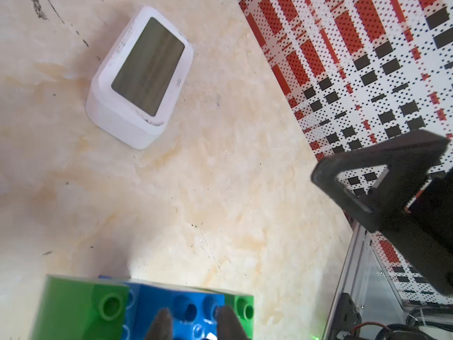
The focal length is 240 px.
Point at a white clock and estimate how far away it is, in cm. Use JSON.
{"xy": [140, 77], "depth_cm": 22.9}
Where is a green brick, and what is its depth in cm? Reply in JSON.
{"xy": [77, 327], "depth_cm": 9.3}
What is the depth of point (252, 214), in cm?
35.2
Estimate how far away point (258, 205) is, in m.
0.365
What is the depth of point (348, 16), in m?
0.409
